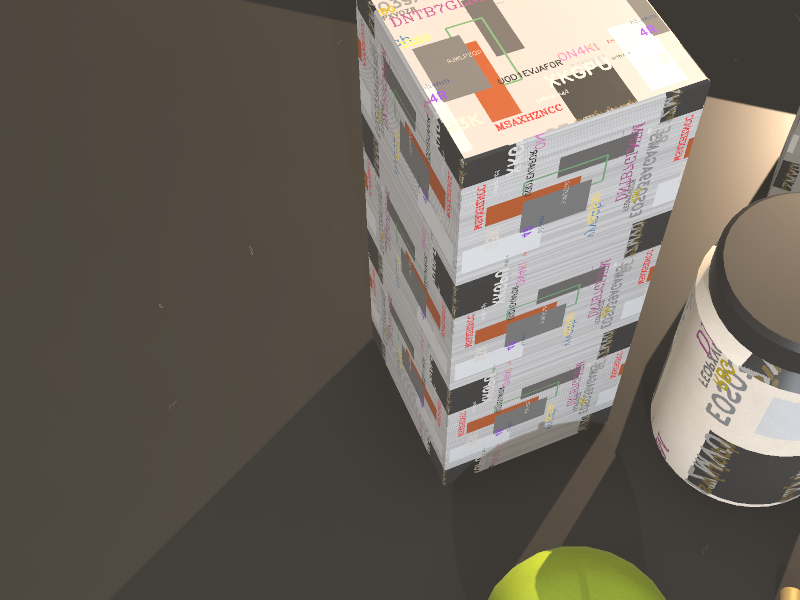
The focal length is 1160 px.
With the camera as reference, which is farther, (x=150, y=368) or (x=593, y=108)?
(x=150, y=368)

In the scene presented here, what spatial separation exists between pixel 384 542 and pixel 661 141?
7.74 inches

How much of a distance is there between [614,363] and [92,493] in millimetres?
206

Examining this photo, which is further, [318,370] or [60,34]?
[60,34]

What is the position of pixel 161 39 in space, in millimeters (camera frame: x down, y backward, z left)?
(-132, -586, 121)

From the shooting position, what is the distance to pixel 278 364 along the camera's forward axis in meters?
0.481

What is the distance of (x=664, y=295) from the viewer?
0.498m

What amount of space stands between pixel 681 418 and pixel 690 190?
0.480 feet

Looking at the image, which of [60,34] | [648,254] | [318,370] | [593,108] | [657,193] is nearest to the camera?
[593,108]

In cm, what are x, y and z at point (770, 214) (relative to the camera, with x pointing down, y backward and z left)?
(-2.8, -38.0, -12.2)

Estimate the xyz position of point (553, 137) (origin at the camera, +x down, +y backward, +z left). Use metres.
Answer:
(-0.041, -0.296, -0.039)

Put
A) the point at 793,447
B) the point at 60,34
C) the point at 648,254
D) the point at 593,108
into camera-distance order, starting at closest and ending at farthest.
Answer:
the point at 593,108, the point at 648,254, the point at 793,447, the point at 60,34

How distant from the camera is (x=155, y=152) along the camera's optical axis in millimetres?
545

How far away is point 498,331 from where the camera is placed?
0.367 m

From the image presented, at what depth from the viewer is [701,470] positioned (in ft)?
1.411

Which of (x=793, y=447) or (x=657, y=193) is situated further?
(x=793, y=447)

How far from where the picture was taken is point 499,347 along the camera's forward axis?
376 mm

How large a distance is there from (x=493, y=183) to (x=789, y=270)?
122 millimetres

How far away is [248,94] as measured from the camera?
56.5cm

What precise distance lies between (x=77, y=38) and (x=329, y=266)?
194 mm

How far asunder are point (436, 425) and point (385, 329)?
50mm

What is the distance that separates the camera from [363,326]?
1.609 feet

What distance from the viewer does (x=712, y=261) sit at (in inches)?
14.95
